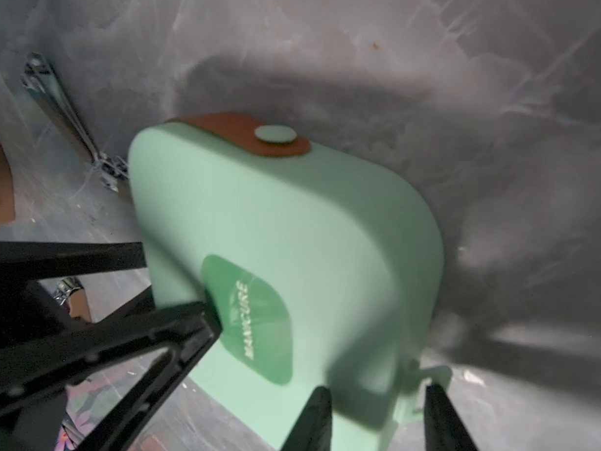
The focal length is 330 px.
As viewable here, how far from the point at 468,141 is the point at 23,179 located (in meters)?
0.331

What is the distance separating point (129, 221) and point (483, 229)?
188 mm

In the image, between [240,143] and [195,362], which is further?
[195,362]

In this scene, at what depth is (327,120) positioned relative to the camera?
0.098m

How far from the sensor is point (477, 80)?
2.70 inches

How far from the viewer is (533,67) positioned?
6.1cm

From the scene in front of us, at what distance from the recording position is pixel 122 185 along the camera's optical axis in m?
0.193

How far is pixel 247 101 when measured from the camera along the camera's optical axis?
11.6cm

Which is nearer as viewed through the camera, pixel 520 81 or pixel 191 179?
pixel 520 81

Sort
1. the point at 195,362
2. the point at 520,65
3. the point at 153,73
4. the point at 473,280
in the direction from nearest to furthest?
the point at 520,65
the point at 473,280
the point at 195,362
the point at 153,73

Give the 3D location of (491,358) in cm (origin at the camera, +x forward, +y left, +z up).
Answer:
(9.0, -5.6, -3.7)

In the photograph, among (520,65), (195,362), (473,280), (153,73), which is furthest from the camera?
(153,73)

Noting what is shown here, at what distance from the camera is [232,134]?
97 millimetres

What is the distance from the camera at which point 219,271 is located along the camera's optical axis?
0.352 ft

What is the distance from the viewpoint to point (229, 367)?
12.6 centimetres

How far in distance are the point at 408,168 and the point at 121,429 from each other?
112 millimetres

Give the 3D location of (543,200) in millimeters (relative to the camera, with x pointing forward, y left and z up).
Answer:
(68, -56, 5)

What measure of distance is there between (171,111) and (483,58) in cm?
12.0

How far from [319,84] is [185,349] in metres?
0.090

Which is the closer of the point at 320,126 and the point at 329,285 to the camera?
the point at 329,285

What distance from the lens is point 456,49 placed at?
6.9 cm

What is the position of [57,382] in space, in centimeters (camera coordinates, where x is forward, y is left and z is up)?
(10.6, 6.5, -4.0)

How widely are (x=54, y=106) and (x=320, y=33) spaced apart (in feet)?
0.546
